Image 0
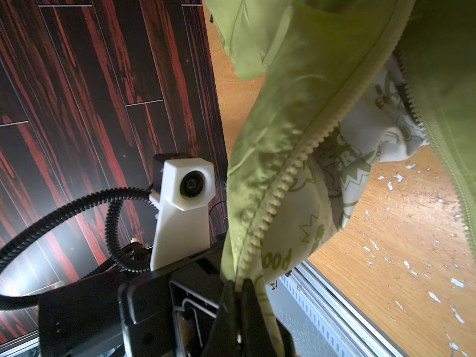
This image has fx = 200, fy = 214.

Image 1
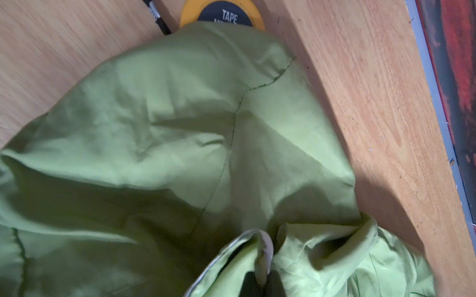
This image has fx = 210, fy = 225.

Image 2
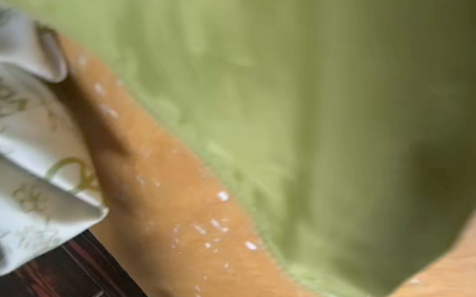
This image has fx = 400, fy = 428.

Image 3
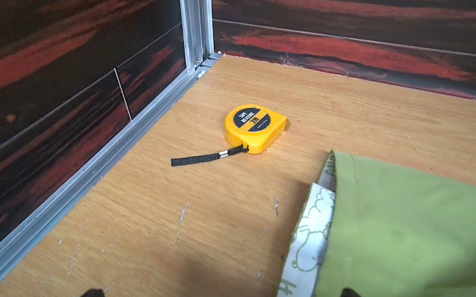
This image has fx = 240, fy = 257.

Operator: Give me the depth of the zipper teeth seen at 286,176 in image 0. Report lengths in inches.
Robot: 3.3
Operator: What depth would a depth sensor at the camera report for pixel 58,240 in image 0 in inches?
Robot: 23.9
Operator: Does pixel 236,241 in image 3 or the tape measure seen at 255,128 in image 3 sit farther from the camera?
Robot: tape measure seen at 255,128 in image 3
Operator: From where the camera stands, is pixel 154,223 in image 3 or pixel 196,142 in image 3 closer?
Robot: pixel 154,223 in image 3
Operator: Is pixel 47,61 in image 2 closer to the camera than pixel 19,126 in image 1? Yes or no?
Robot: No.
